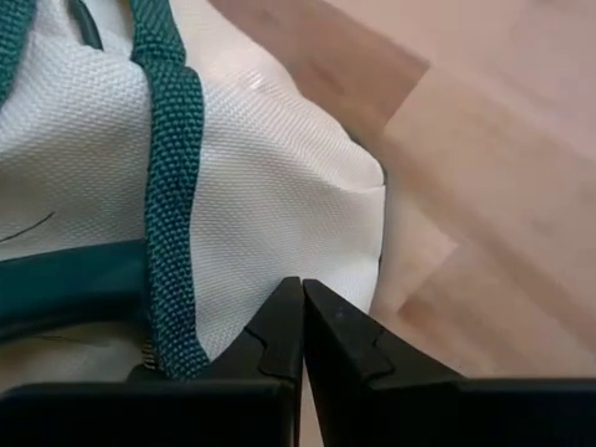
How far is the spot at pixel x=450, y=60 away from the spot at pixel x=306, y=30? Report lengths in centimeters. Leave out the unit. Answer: 6.2
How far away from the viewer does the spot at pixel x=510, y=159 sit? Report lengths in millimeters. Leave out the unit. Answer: 131
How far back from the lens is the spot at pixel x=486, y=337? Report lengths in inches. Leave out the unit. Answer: 5.3
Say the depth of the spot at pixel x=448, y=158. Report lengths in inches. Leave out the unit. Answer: 5.5
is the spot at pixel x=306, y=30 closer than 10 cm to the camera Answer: No
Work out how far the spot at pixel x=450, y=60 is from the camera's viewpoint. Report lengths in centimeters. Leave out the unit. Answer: 14.1
